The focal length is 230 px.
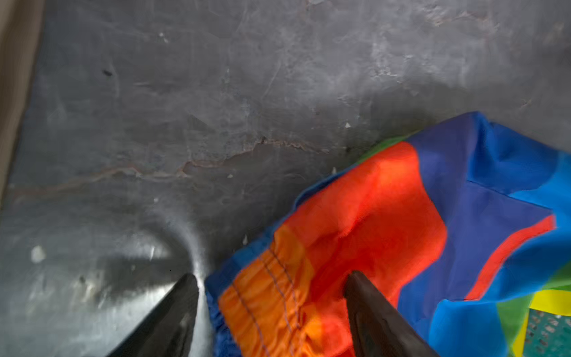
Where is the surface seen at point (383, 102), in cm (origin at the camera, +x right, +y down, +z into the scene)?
(5.6, -4.1, 13.1)

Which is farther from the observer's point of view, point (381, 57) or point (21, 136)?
point (381, 57)

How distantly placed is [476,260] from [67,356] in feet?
0.654

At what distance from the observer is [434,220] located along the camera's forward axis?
0.118 m

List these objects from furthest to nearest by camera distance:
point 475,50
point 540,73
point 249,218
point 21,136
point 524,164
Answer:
1. point 540,73
2. point 475,50
3. point 524,164
4. point 249,218
5. point 21,136

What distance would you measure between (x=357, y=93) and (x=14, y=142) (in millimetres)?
134

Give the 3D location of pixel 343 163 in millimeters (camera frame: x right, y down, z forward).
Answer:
(33, -9, 129)

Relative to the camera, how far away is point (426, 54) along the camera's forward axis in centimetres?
13.8

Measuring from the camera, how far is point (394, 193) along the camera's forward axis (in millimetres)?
113

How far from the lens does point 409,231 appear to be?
0.112 meters

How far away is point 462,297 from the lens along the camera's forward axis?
0.147 metres

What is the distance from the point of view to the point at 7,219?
0.065 metres

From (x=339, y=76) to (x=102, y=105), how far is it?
0.099 meters

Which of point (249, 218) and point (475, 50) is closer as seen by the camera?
point (249, 218)

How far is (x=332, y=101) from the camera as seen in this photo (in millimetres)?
113

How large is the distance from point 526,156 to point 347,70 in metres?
0.123

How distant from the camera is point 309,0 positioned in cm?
9.1

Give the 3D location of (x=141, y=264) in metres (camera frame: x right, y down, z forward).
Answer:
(-0.058, 0.032, 0.089)

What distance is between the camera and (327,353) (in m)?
0.093

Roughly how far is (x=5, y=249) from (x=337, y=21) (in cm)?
14.6

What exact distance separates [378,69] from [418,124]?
0.054 meters

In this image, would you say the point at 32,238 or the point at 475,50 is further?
the point at 475,50

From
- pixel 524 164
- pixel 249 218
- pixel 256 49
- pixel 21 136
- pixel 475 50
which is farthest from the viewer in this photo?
pixel 475 50
